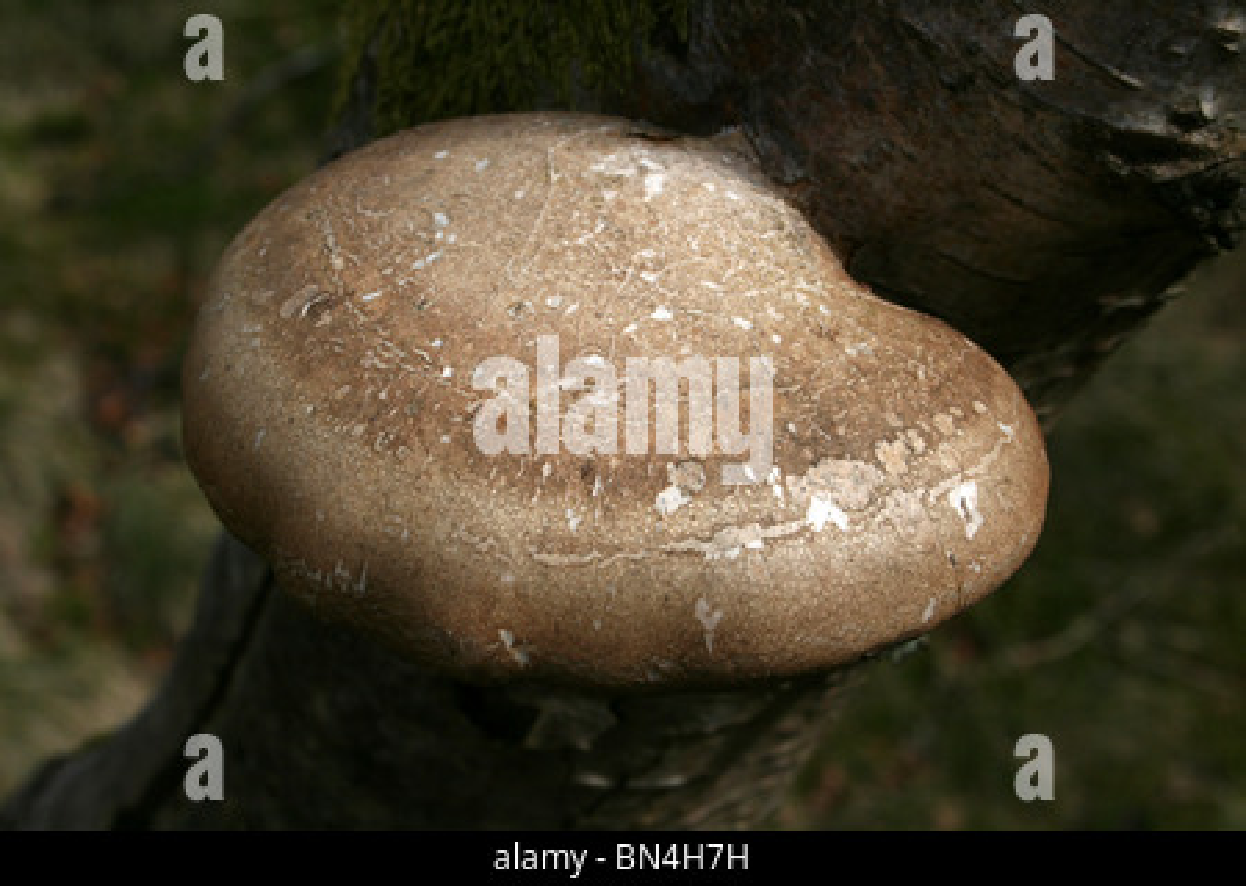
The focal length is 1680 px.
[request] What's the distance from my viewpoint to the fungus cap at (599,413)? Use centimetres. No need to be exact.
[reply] 28 cm.
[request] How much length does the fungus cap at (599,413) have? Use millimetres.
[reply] 145 mm.
